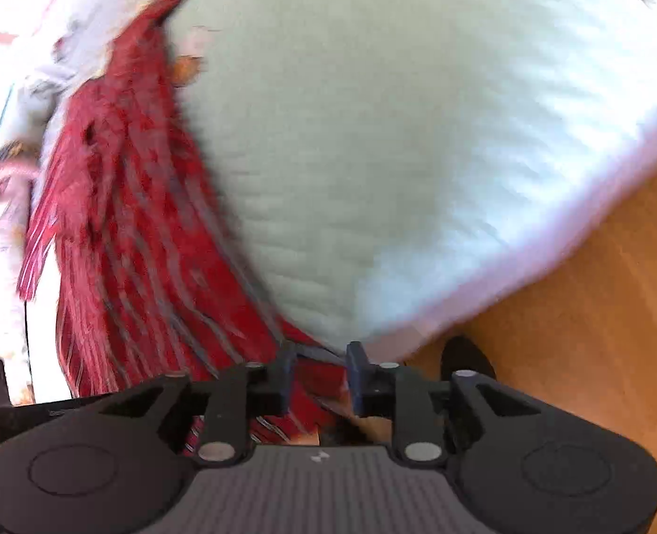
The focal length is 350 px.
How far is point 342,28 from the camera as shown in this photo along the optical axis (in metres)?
0.193

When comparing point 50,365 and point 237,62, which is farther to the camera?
point 50,365

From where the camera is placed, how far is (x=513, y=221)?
14.6 cm

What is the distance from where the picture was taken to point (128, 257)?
0.289 metres

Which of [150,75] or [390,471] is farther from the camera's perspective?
[150,75]

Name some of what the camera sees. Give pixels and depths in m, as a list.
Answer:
- wooden floor (580, 345): 0.480 m

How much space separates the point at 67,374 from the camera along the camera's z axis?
403mm

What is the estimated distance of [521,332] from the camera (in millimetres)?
542

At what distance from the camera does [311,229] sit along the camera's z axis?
0.199 meters

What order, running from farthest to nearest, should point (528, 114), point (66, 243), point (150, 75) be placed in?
1. point (66, 243)
2. point (150, 75)
3. point (528, 114)

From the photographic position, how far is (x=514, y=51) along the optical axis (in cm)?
13.0

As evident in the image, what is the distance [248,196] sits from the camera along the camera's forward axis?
0.753 feet

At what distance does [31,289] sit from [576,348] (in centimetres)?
125.4

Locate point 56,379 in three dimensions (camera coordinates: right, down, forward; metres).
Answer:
(-0.528, 0.220, 0.508)

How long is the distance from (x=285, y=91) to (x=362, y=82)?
0.063m

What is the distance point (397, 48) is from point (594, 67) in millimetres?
108

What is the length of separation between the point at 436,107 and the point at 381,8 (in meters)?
0.087

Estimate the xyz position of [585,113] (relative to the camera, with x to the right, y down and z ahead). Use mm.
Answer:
(119, -71, 119)
